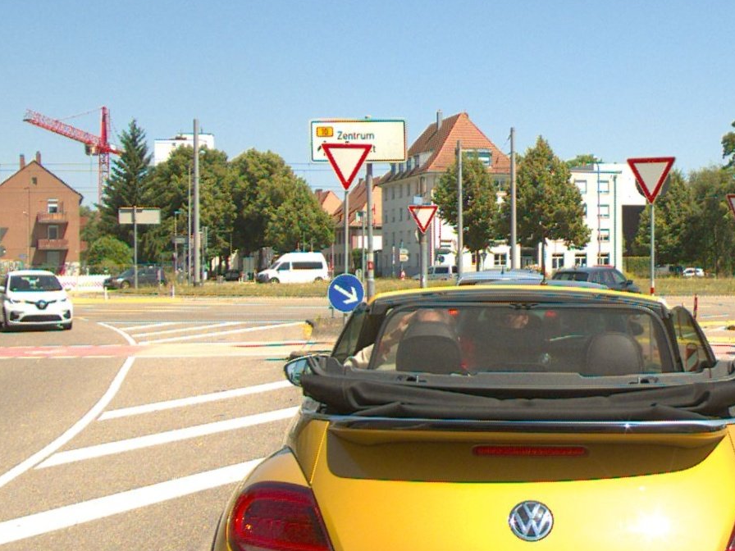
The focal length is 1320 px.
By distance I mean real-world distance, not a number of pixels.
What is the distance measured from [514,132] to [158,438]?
64.9 m

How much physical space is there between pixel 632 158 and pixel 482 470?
728 inches

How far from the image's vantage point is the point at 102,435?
1297 centimetres

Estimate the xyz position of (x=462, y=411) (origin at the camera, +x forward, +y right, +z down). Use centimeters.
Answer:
(362, 26, 35)

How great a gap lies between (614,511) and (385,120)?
2255 cm

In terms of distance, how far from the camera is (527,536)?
3.24 m

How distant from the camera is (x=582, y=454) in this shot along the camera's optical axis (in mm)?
3472

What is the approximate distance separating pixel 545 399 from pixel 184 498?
580 cm

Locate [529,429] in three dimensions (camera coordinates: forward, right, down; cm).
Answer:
(335, 41, 37)

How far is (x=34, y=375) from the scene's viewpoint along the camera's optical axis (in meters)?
21.3

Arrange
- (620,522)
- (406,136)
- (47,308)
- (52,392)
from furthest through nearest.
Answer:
1. (47,308)
2. (406,136)
3. (52,392)
4. (620,522)

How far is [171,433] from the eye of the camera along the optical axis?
1286 cm

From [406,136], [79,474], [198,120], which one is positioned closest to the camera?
[79,474]

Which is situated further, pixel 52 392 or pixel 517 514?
pixel 52 392

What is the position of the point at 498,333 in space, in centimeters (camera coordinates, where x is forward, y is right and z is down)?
(463, 46, 19)

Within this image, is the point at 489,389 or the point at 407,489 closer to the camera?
the point at 407,489

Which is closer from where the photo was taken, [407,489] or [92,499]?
[407,489]

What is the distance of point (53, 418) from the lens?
1486 centimetres

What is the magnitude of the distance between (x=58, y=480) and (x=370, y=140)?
16085 millimetres

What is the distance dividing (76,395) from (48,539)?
9.72m

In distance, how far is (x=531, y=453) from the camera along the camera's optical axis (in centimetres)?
351

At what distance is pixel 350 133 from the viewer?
2557cm

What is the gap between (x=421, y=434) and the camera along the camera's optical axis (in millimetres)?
3404
